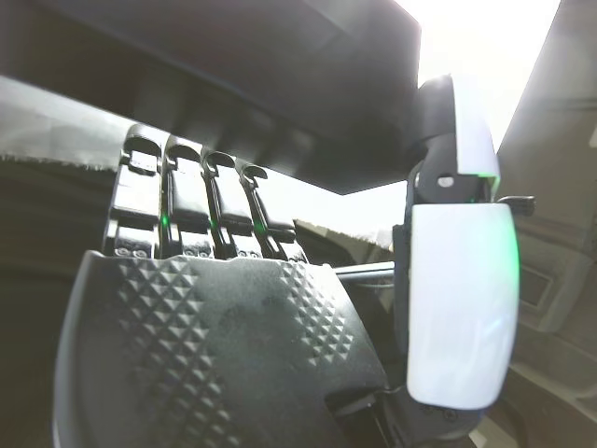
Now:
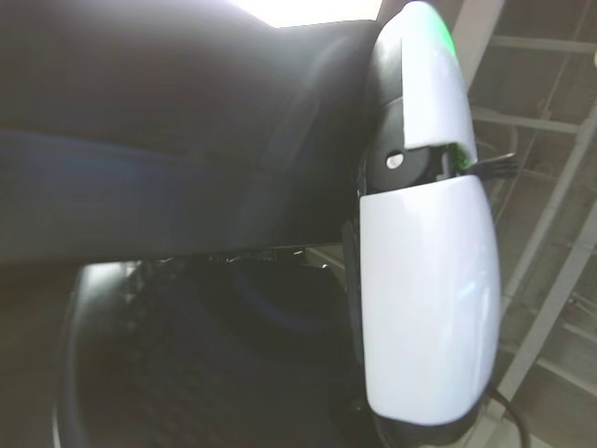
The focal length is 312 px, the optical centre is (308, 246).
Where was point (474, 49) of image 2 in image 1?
out of view
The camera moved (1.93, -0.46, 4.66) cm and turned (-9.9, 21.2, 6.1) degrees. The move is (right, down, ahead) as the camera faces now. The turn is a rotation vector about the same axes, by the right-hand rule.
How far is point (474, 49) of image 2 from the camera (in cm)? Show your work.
Match in image 1: out of view, so can't triangulate
Depth: about 169.8 cm
